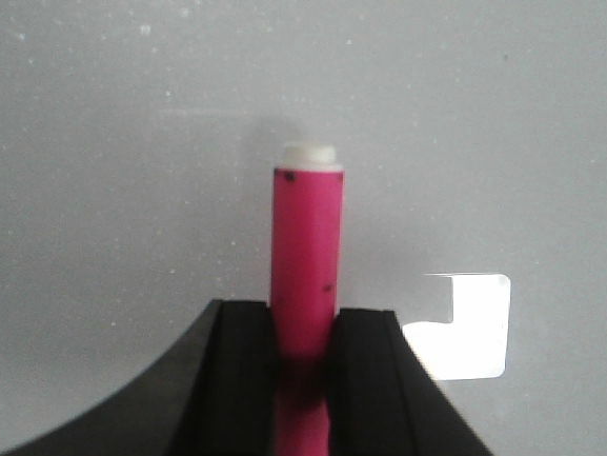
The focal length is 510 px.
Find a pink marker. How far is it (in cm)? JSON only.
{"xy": [305, 254], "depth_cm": 9.8}
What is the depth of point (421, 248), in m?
0.127
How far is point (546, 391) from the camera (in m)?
0.137
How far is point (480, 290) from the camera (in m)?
0.131
